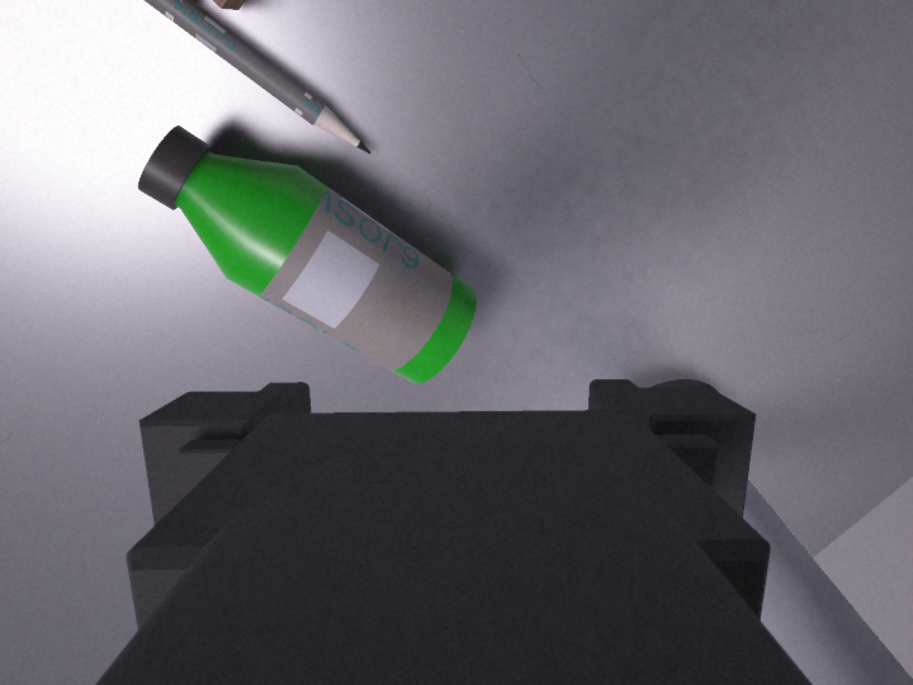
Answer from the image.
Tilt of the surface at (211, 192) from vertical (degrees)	55
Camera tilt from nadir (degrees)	34
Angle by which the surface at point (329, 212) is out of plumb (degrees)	27
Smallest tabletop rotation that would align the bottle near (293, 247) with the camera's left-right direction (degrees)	40
